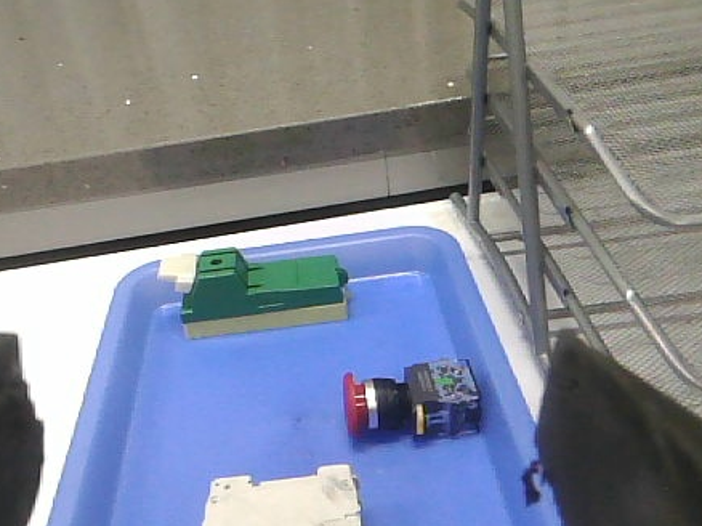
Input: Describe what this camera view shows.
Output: A blue tray on a white surface holds a few electrical-looking parts, including a green and cream block, a red push button and a white piece. A grey metal wire rack stands to the right, and dark, blurry gripper fingers show at both sides.
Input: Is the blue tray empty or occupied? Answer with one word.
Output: Occupied
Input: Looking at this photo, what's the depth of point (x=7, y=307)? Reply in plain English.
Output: Looks like 24.6 inches.
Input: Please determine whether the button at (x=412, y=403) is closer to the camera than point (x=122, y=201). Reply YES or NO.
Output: YES
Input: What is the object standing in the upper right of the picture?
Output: A grey metal wire rack
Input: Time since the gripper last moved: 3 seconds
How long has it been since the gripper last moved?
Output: 3 seconds
